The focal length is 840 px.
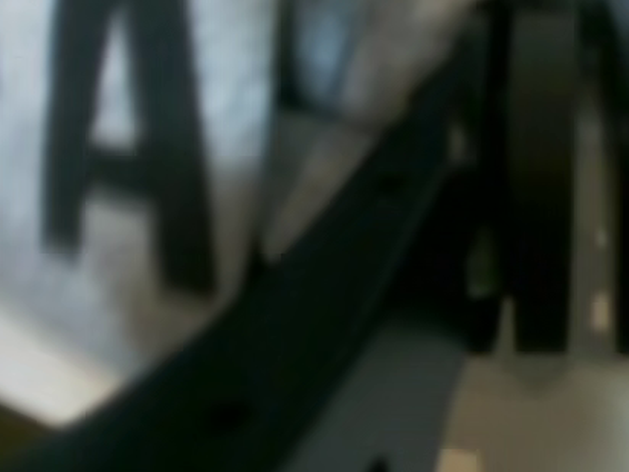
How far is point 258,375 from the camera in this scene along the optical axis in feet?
0.223

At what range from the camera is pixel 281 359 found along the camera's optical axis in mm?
69

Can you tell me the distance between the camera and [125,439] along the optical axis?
0.065 metres

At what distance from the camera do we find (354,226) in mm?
82

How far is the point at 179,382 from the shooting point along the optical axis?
0.227 ft

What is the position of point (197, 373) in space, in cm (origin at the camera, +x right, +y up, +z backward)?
(-0.8, -1.0, -7.0)

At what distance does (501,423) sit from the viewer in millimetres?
165

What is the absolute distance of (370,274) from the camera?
75mm

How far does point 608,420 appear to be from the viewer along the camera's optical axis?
15.1 cm

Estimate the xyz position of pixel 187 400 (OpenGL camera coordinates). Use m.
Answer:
(-0.008, -0.011, -0.067)

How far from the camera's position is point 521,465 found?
16.6 cm
